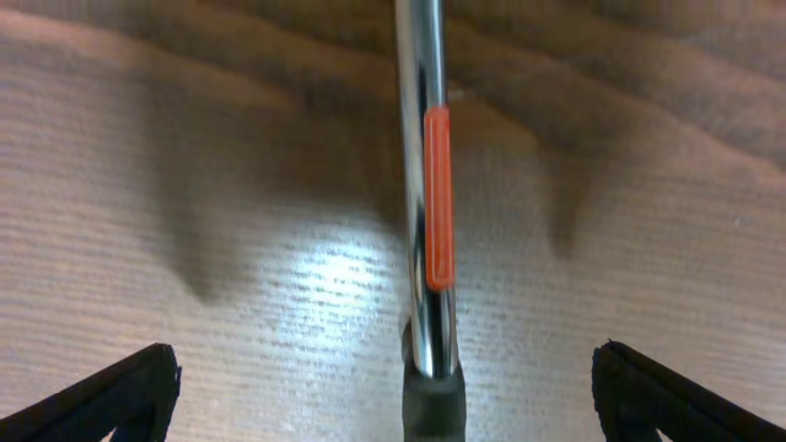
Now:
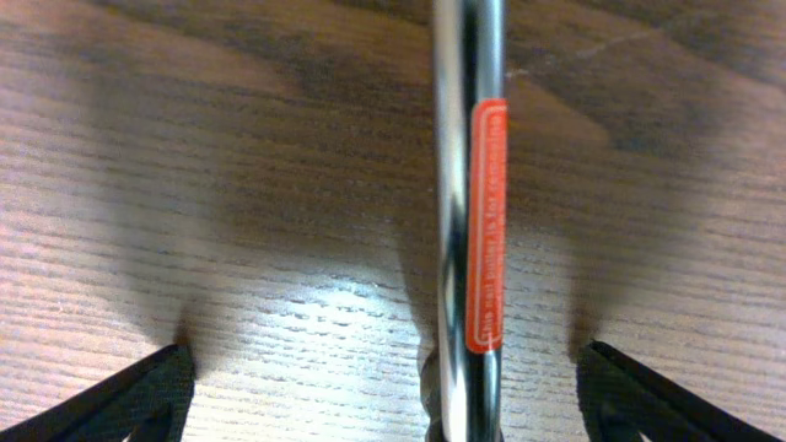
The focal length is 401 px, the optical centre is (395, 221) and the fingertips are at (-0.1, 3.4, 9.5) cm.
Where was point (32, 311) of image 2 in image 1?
[83, 286]
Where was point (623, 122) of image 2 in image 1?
[548, 130]
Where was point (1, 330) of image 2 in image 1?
[56, 304]
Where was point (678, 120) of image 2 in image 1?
[589, 130]
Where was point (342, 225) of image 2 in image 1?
[337, 210]
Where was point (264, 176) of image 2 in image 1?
[277, 172]
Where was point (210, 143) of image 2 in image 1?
[238, 147]
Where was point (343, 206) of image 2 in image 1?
[338, 195]
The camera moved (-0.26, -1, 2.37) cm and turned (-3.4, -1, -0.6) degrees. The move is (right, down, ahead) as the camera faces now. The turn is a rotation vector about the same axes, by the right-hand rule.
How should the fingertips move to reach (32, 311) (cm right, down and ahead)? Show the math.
Same point in image 1: (83, 286)
Lens distortion: small
With the camera's turn undone = (83, 286) rotated by (3.4, 1, 0.6) degrees = (96, 258)
Parallax in x = 96 - 32 = 64 px
Pixels from centre = 96 - 395 = -299 px
Depth = (focal length * move right - pixels from centre * move ahead) / parallax = (401 * (-0.26) - (-299) * 2.37) / 64 = (-104.26 - (-708.63)) / 64 = 604.37 / 64 = 9.4 cm
Right of the camera = (x - centre x) * depth / focal length = (32 - 395) * 9.4 / 401 = -8.5 cm
Down from the camera = (y - centre y) * depth / focal length = (311 - 221) * 9.4 / 401 = 2.1 cm
Offset = (right, down, depth) - fingertips = (-8.5, 2.1, 9.4) - (-0.1, 3.4, 9.5) = (-8.4, -1.3, -0.1) cm
Would closing now pinch that exact spot? no
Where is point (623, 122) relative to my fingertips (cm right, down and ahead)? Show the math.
Same point in image 1: (548, 130)
Lens distortion: small
With the camera's turn undone = (548, 130) rotated by (3.4, 1, 0.6) degrees = (560, 106)
Parallax in x = 560 - 623 = -63 px
Pixels from centre = 560 - 395 = 165 px
Depth = (focal length * move right - pixels from centre * move ahead) / parallax = (401 * (-0.26) - 165 * 2.37) / (-63) = (-104.26 - 391.05) / (-63) = -495.31 / (-63) = 7.9 cm
Right of the camera = (x - centre x) * depth / focal length = (623 - 395) * 7.9 / 401 = 4.5 cm
Down from the camera = (y - centre y) * depth / focal length = (122 - 221) * 7.9 / 401 = -2.0 cm
Offset = (right, down, depth) - fingertips = (4.5, -2.0, 7.9) - (-0.1, 3.4, 9.5) = (4.6, -5.4, -1.6) cm
Would closing now pinch that exact spot? no
